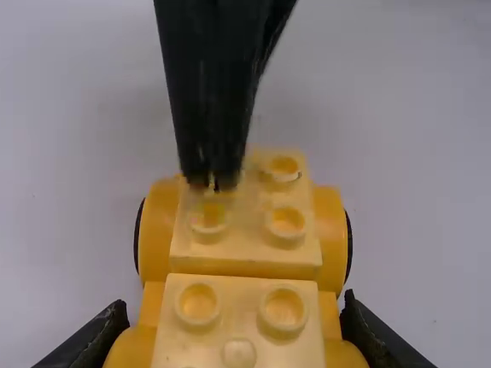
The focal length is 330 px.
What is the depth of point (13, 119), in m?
0.170
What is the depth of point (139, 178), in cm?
14.4
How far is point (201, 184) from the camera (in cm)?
7.7
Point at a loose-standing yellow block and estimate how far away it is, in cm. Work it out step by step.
Pixel: (239, 340)
Opposite edges: (156, 337), (322, 337)
Apparent size = 322 - 156 = 166 px
True size ≈ 3.2 cm
Depth = focal length · true size / apparent size = 330 · 3.2 / 166 = 6.4 cm
